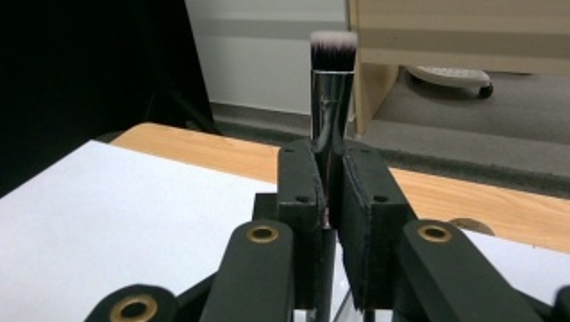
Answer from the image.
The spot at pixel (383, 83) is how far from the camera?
1.77 m
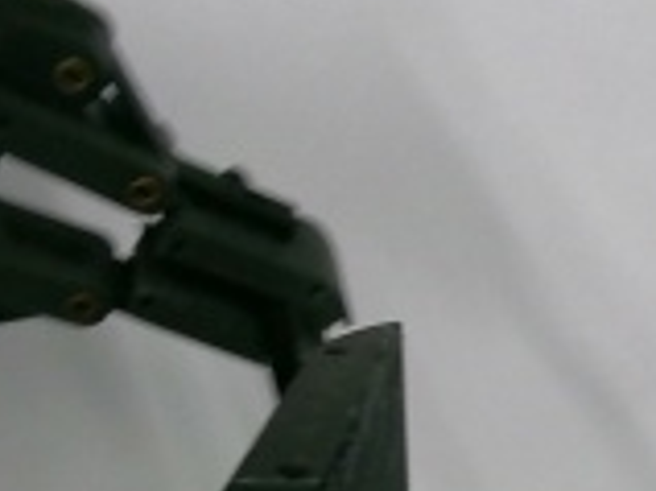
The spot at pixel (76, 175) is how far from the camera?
0.17 m
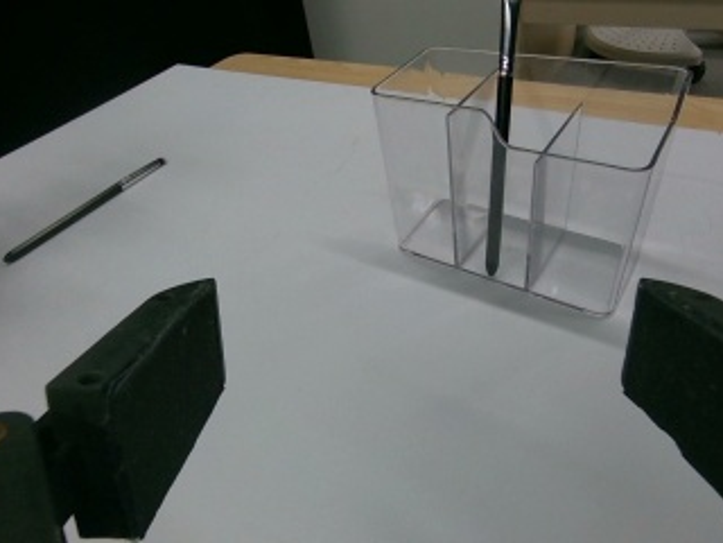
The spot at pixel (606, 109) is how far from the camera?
0.23 m
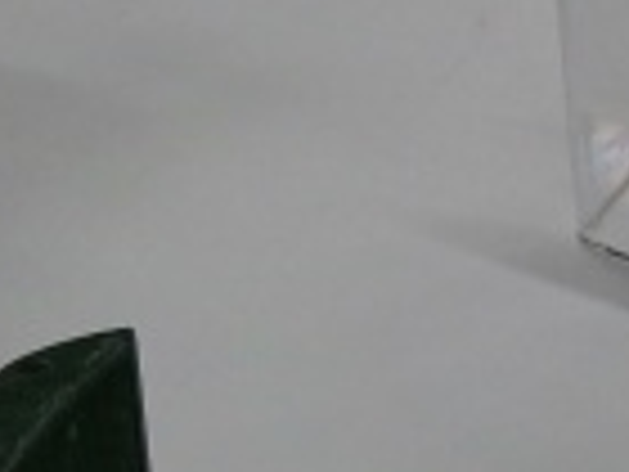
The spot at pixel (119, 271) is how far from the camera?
0.33 m
